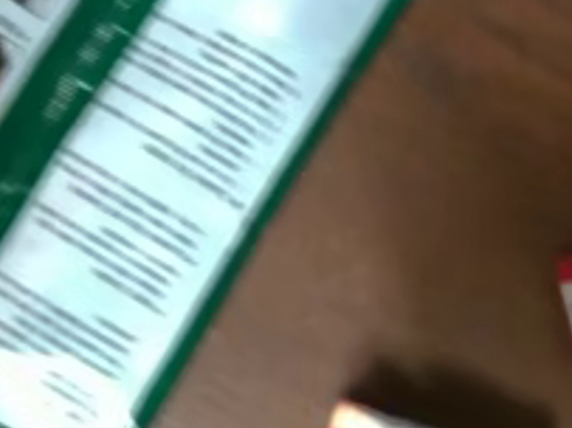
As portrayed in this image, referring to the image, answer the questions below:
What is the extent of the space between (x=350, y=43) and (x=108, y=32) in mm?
63

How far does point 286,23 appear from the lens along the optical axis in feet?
0.796

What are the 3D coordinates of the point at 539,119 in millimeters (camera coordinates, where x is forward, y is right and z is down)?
(246, 66, -24)

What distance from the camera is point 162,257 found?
23.3 centimetres

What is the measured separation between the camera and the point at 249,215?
236mm

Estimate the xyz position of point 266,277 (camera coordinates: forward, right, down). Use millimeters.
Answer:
(242, -5, 17)

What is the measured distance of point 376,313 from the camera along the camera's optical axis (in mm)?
239

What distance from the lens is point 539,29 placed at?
251 millimetres

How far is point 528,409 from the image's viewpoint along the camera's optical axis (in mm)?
233

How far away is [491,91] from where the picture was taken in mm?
248

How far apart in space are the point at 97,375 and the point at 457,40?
13.0 centimetres

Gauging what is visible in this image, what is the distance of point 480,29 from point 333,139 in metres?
0.049

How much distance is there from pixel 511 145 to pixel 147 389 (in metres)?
0.114

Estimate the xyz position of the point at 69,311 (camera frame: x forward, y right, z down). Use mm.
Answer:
(231, -56, 25)

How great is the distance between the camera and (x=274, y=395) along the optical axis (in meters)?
0.236

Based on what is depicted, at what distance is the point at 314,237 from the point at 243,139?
0.104ft

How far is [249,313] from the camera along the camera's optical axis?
0.788ft
